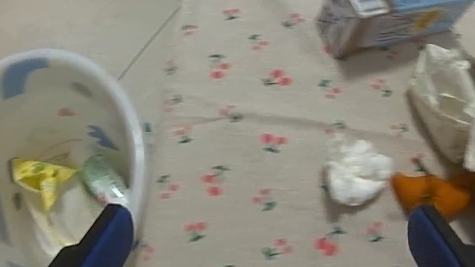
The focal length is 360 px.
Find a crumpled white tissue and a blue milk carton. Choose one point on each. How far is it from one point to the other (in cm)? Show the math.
Crumpled white tissue: pixel (357, 174), depth ≈ 19.3 cm
Blue milk carton: pixel (392, 7), depth ≈ 20.6 cm
Gap across the image ≈ 10.2 cm
Depth gap = 20.6 - 19.3 = 1.3 cm
Straight-line distance = √(gap across the image² + depth gap²) = √(10.2² + 1.3²) = 10.3 cm
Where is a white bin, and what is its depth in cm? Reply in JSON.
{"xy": [36, 165], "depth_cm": 28.6}
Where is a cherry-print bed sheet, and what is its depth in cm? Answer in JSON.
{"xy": [261, 72], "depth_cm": 23.8}
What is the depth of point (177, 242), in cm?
18.9
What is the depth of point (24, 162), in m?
0.29
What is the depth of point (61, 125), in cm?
31.8
